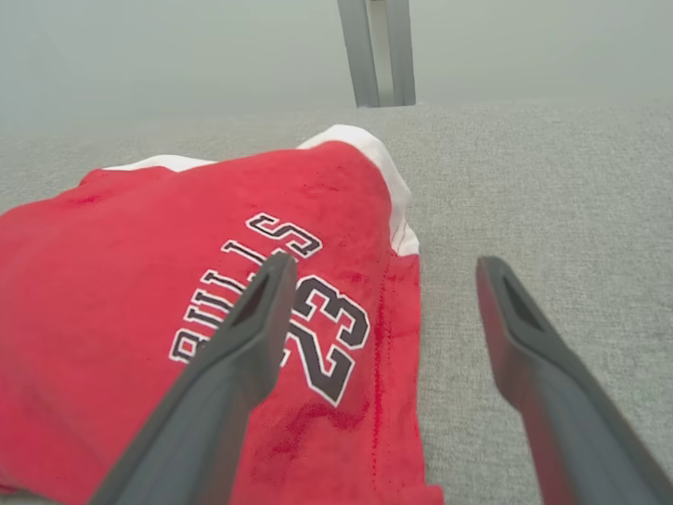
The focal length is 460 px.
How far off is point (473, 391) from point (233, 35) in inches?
26.10

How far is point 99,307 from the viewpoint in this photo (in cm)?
16.3

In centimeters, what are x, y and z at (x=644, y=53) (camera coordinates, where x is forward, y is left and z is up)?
(56.2, -41.0, 26.4)

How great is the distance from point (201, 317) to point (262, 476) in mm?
53

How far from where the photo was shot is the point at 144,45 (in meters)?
0.718

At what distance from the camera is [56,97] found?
0.820 metres

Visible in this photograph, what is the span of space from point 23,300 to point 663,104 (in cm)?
41.4

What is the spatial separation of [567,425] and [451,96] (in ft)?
2.172

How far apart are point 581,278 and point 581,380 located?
0.149 meters

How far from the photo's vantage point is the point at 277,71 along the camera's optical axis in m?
0.702

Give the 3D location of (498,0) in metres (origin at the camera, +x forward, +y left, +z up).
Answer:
(0.561, -0.211, 0.327)

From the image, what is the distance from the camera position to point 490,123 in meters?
0.333

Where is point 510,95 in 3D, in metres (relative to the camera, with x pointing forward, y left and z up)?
(0.640, -0.254, 0.229)

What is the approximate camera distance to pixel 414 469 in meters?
0.152

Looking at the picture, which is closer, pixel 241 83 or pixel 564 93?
pixel 564 93

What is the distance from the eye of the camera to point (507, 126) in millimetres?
326

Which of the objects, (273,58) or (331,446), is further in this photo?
(273,58)

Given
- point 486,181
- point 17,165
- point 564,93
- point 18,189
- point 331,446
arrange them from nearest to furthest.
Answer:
point 331,446
point 486,181
point 18,189
point 17,165
point 564,93

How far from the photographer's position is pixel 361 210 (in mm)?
184

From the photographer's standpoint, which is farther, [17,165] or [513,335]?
[17,165]

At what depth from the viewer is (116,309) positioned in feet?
0.531

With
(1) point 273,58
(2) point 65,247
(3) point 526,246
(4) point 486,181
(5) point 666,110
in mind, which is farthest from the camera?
(1) point 273,58

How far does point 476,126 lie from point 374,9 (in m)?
0.379
